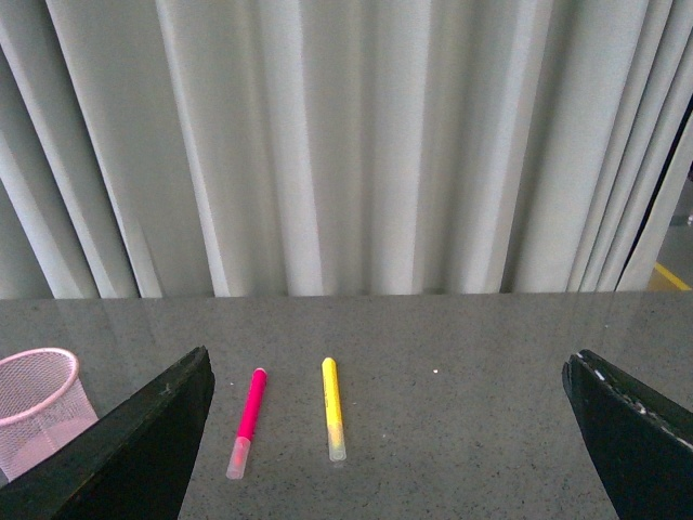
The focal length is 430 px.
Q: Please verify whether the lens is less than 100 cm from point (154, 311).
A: Yep.
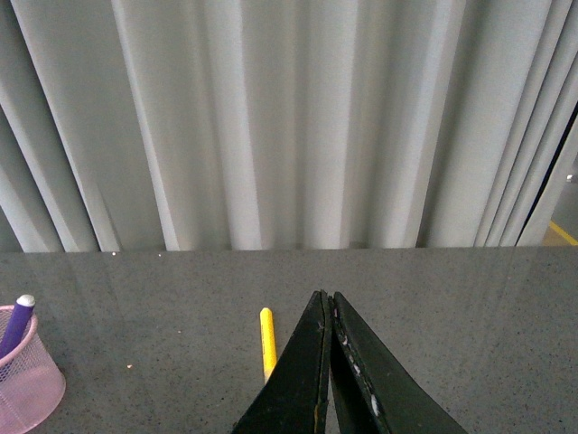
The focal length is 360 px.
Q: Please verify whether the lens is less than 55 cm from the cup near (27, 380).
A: Yep.
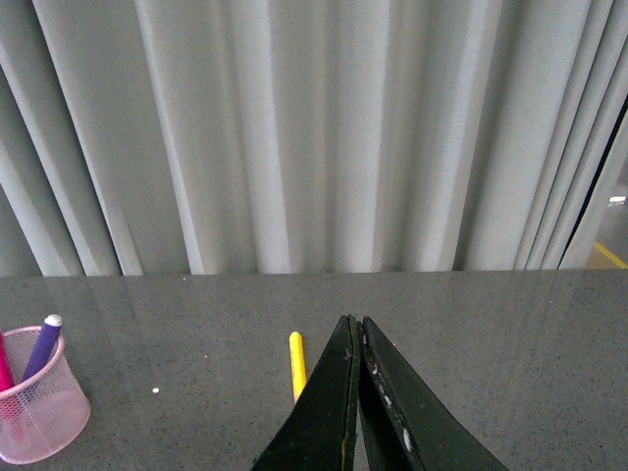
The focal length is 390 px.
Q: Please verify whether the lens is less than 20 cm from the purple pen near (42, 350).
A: Nope.
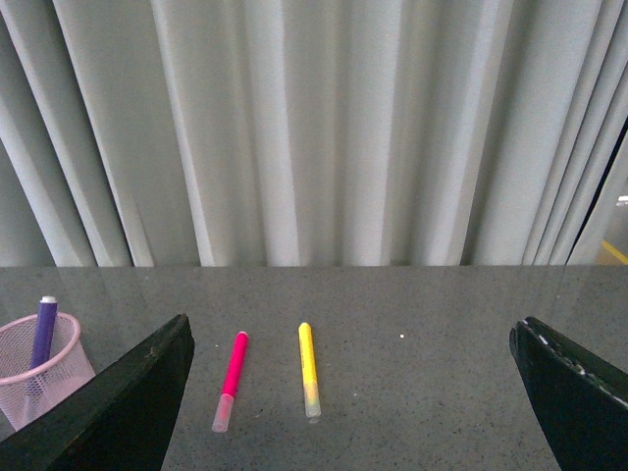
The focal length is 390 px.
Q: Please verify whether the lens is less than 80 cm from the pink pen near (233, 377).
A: Yep.
